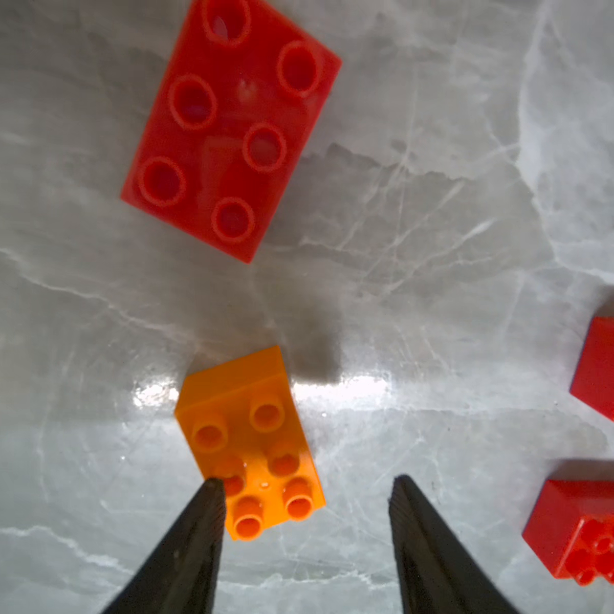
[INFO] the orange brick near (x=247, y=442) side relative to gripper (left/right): left
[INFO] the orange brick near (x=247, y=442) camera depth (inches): 3.9
